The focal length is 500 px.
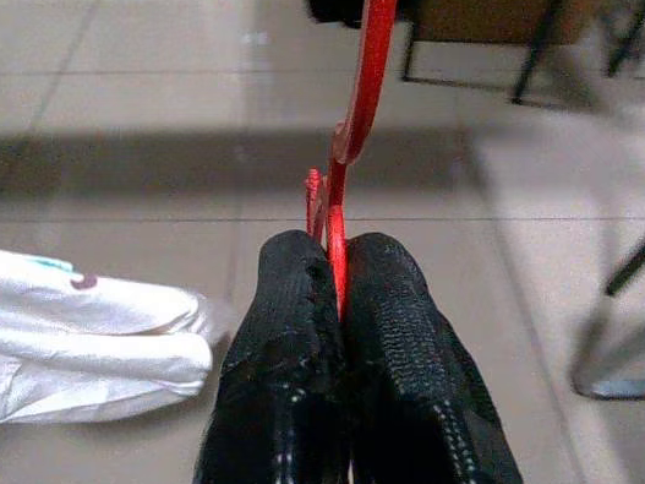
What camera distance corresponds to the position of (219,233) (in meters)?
0.98

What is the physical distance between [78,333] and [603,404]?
0.83 m

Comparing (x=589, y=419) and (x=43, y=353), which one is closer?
(x=43, y=353)

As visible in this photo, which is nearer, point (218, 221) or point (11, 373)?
point (11, 373)

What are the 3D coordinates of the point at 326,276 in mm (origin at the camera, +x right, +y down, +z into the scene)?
(0, 5, 74)

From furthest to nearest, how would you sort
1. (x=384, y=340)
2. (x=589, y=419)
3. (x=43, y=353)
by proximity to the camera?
1. (x=589, y=419)
2. (x=43, y=353)
3. (x=384, y=340)

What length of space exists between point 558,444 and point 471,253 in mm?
355

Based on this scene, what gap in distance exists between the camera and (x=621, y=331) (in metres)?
0.91

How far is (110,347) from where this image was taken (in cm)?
42.6

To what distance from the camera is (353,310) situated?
7.0 centimetres

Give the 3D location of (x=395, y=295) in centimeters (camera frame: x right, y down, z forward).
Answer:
(1.0, 0.7, 6.9)

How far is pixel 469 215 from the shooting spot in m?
1.04

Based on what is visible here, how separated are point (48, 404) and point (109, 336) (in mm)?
85

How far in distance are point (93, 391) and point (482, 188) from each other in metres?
0.87

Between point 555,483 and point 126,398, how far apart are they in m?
0.67

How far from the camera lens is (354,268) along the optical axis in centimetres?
7.7

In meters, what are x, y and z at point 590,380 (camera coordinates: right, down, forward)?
(0.453, 0.234, 0.871)

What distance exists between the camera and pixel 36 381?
424mm

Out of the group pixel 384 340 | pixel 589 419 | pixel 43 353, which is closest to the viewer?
pixel 384 340

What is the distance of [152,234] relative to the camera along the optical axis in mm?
980

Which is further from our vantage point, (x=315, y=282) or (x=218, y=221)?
(x=218, y=221)

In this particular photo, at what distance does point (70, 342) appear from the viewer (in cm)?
41.0
